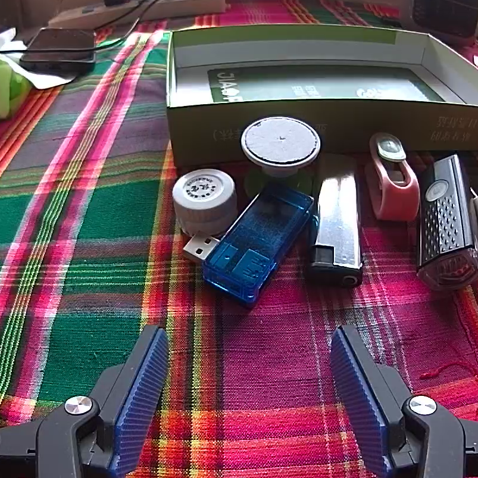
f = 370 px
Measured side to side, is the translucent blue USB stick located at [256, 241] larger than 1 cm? yes
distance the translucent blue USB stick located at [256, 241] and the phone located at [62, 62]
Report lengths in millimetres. 276
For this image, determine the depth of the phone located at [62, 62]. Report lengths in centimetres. 27.7
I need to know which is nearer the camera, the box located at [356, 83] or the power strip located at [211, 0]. box
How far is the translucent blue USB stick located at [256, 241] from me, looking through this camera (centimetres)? 13.8
